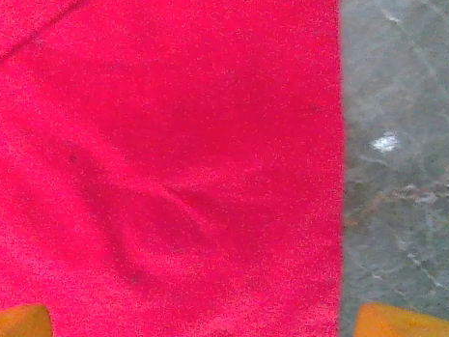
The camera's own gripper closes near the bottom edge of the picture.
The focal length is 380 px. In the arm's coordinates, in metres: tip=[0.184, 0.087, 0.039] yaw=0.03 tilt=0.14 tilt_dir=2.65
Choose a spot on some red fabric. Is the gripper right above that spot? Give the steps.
Red fabric: pixel (116, 134)
Where the gripper would land: (213, 257)
Offset right in the picture ≈ -0.028 m
Offset up in the picture ≈ 0.040 m
Picture right, in the arm's axes = (cos(yaw), sin(yaw)) = (cos(0.03), sin(0.03)) = (1.000, 0.030)
Picture up, in the arm's axes = (-sin(yaw), cos(yaw)) = (-0.030, 1.000)
Move = offset right * picture right + offset up * picture up = -0.028 * (1.000, 0.030) + 0.040 * (-0.030, 1.000) = (-0.029, 0.039) m
New position = tip + move = (0.184, 0.087) + (-0.029, 0.039) = (0.155, 0.126) m
Distance to move = sqrt((-0.029)^2 + 0.039^2) = 0.049 m
Lined up (within 0.02 m)? 0.049 >= 0.02, so no
